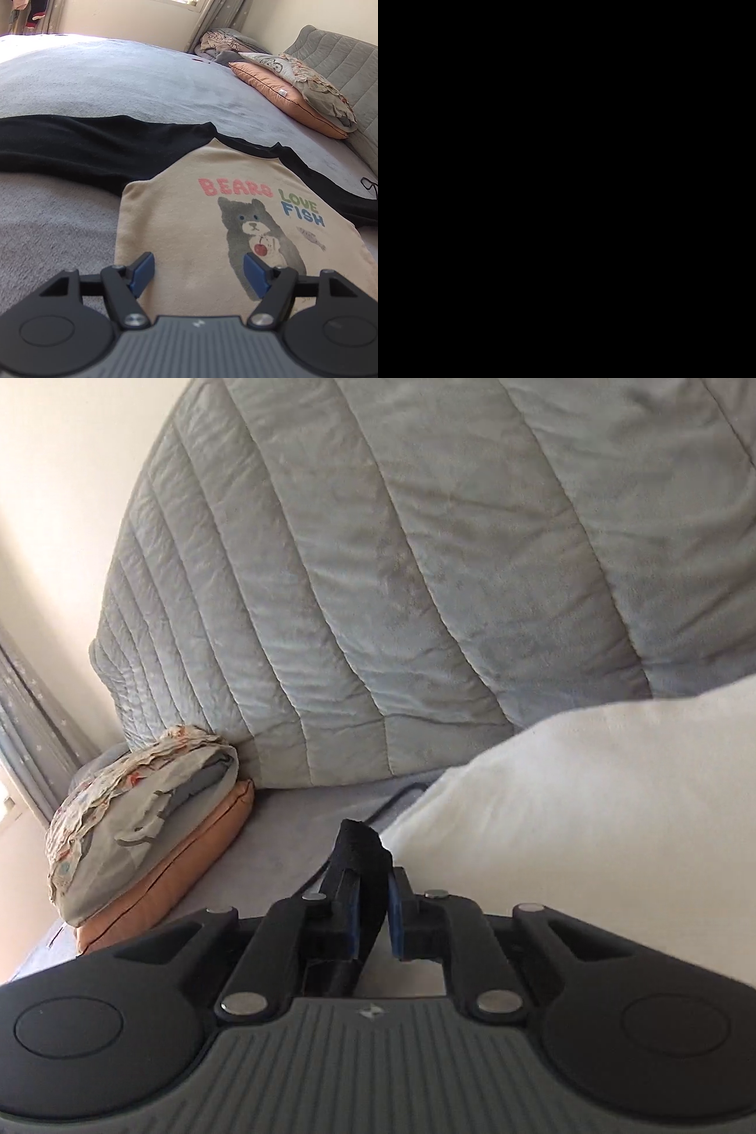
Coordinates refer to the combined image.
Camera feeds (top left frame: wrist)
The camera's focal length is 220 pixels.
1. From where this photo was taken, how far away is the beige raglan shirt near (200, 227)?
20.0 centimeters
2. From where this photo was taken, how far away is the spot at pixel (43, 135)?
21.6 centimeters
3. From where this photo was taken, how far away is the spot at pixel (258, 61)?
92.5 centimeters
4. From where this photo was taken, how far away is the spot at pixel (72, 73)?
41.4 centimeters
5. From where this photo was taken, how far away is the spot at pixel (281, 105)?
74.3 centimeters
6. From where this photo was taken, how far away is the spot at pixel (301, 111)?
68.8 centimeters
